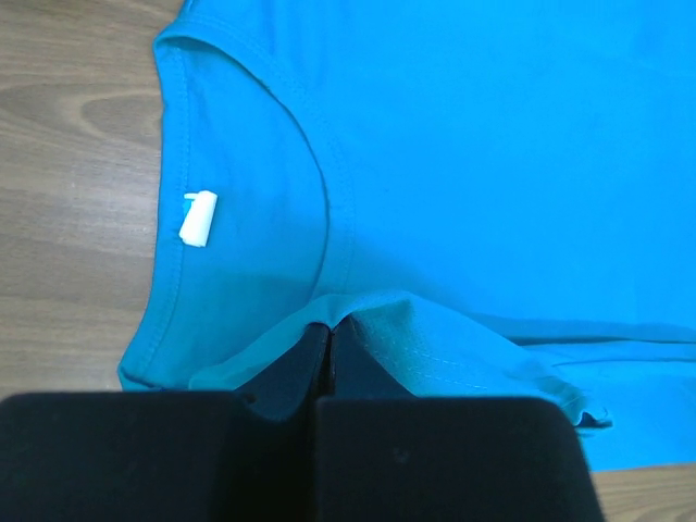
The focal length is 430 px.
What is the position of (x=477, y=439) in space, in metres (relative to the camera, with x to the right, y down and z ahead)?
(0.009, 0.013, 0.031)

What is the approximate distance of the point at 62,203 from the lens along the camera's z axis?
0.197 meters

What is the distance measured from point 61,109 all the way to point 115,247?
0.067 meters

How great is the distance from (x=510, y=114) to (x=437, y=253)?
0.299ft

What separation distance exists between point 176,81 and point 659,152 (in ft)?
0.946

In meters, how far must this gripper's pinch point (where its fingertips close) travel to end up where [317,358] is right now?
0.050

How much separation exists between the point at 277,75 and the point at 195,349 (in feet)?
0.471

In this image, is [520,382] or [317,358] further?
[520,382]

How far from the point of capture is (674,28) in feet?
0.866

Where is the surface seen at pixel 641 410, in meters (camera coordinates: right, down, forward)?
(0.187, 0.093, 0.272)

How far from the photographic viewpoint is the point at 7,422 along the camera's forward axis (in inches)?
1.27

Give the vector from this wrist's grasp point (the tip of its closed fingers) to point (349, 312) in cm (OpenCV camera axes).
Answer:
(0.6, -0.3, -0.4)

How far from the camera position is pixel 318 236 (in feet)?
0.735

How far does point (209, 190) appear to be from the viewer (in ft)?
0.685

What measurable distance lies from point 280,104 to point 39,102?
109 millimetres

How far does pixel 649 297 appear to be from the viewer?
0.274 meters

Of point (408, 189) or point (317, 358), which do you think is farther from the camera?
point (408, 189)

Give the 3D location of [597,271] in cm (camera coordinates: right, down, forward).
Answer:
(15.4, 0.3, 26.4)

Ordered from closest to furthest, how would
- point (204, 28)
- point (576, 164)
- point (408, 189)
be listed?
point (204, 28) → point (408, 189) → point (576, 164)

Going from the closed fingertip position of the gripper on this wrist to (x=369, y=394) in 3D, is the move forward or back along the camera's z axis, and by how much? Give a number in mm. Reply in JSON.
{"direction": "back", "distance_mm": 72}

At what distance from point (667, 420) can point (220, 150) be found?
32.3 cm

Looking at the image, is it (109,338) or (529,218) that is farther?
(529,218)

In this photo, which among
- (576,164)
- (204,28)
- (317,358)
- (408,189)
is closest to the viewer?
(317,358)

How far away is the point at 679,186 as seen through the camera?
0.273 metres

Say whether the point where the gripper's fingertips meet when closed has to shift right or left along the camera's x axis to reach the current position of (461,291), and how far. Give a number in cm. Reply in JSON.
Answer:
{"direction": "right", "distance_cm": 7.0}

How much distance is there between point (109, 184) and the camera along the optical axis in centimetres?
20.1

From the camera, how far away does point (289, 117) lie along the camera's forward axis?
218 millimetres
